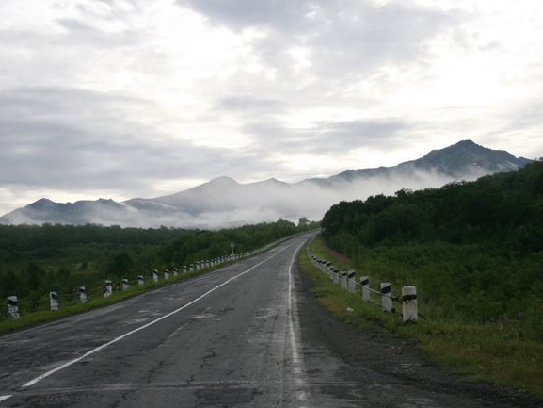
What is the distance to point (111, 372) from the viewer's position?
8264 millimetres

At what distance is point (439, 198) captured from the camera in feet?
233

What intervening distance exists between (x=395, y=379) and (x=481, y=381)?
1097 millimetres

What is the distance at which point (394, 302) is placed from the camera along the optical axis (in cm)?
1712

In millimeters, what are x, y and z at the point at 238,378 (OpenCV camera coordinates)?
(-471, 2487, 7554)

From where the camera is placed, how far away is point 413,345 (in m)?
9.96

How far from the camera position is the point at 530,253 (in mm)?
45344

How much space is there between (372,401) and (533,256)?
4186cm

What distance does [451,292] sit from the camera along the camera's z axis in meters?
27.2

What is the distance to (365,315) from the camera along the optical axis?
46.6ft

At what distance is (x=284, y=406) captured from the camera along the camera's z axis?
6.01m

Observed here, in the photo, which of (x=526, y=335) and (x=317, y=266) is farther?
(x=317, y=266)

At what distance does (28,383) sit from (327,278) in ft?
75.1

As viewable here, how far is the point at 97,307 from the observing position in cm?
2282

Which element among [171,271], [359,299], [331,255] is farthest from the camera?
[331,255]

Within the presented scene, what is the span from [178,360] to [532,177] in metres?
76.8

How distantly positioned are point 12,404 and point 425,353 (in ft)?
20.7

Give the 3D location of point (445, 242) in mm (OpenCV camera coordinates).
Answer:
(19184, 4260, 58535)

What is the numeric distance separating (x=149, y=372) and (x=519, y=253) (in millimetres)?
46473

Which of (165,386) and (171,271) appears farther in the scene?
(171,271)

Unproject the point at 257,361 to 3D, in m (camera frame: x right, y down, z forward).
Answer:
(-0.24, 2.61, 8.79)

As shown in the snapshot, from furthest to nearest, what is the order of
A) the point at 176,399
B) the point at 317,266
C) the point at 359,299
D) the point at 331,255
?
1. the point at 331,255
2. the point at 317,266
3. the point at 359,299
4. the point at 176,399
